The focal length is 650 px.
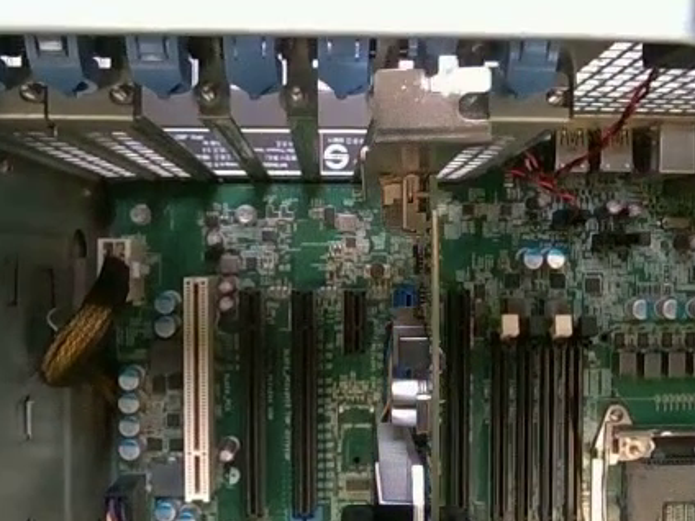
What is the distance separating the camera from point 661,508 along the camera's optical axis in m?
0.262

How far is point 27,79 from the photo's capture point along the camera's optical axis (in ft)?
0.484

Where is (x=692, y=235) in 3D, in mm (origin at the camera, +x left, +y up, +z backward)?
(-139, 10, -257)

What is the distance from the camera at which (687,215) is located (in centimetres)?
26.7

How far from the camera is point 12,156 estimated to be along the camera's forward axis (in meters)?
0.191

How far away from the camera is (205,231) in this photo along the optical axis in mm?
260

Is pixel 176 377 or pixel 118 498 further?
pixel 176 377

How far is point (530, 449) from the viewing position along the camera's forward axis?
0.853ft

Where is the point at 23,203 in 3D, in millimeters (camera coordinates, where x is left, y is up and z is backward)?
(99, 17, -198)

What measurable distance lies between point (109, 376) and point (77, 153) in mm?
100

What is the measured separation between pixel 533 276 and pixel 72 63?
0.191 metres

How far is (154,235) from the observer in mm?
260

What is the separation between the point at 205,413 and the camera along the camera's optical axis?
24.6 cm

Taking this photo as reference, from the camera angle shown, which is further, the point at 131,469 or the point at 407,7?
the point at 131,469

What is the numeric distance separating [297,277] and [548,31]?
16.6 centimetres

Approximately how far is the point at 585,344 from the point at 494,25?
0.565 ft

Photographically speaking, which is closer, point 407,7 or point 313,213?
point 407,7

